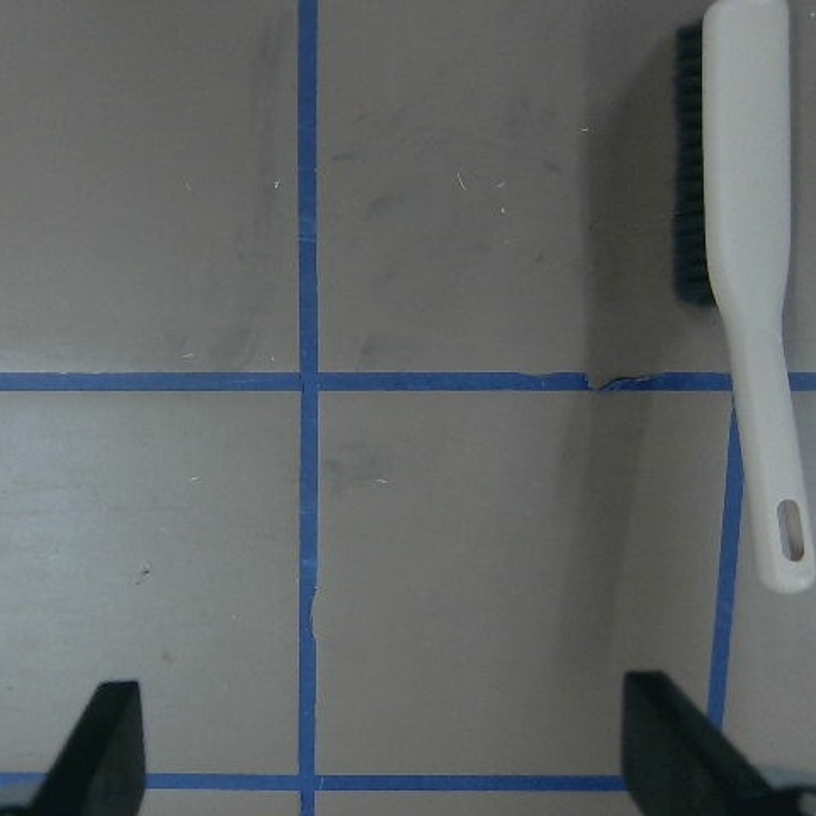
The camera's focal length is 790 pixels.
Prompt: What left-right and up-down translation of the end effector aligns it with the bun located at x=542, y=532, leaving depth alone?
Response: I can't see the bun here.

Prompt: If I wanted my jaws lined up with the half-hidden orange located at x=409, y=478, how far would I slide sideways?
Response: I don't see any half-hidden orange in this image.

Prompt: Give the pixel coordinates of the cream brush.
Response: x=747, y=289

